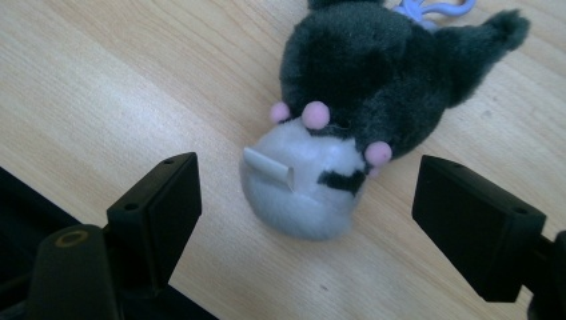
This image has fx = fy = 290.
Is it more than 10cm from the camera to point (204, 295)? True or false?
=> True
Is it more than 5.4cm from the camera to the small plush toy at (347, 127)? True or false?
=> True
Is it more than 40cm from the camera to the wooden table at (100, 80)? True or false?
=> False
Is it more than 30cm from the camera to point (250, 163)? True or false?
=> False
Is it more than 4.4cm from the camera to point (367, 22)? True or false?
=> True
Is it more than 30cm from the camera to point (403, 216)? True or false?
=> False
